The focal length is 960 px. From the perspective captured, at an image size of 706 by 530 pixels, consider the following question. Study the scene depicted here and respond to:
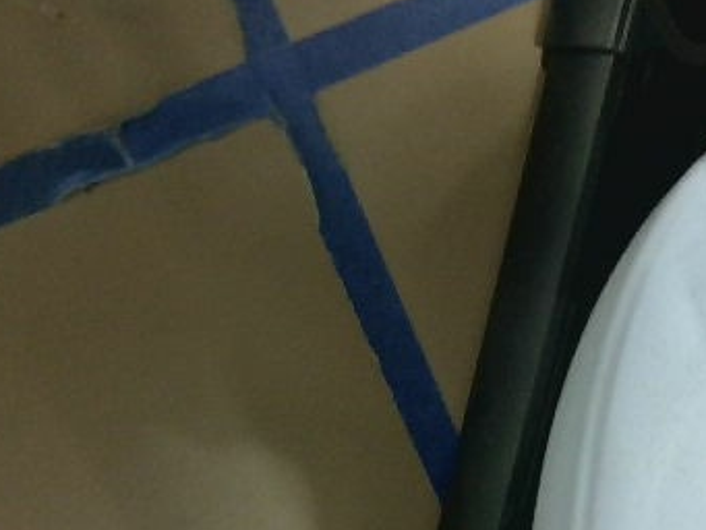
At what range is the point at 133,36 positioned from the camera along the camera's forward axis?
18.0cm

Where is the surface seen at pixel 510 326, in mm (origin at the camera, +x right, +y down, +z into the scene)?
(34, 13, 204)

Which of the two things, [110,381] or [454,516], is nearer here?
[110,381]

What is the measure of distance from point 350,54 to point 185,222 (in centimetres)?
4.6

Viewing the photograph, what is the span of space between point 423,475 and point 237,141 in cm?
8.2

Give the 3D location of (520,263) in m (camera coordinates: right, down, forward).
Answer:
(0.036, 0.000, 0.205)

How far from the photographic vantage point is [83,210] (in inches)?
7.11

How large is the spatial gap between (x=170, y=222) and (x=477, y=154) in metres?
0.065

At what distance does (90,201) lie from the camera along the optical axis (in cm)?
18.1

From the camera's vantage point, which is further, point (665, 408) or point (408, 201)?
point (408, 201)

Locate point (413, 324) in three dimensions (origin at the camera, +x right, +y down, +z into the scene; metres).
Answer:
(0.013, 0.013, 0.204)

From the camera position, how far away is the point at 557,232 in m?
0.201

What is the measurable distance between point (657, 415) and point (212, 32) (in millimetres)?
111

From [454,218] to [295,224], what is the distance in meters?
0.035

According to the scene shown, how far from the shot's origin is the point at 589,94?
199 millimetres

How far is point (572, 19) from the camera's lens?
0.660 ft

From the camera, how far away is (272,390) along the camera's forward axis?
19.5 centimetres

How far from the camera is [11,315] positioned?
0.179 meters

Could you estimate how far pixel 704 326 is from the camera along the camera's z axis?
18.0 centimetres

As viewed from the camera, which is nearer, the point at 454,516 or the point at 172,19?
the point at 172,19

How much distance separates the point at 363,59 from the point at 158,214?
5.0cm
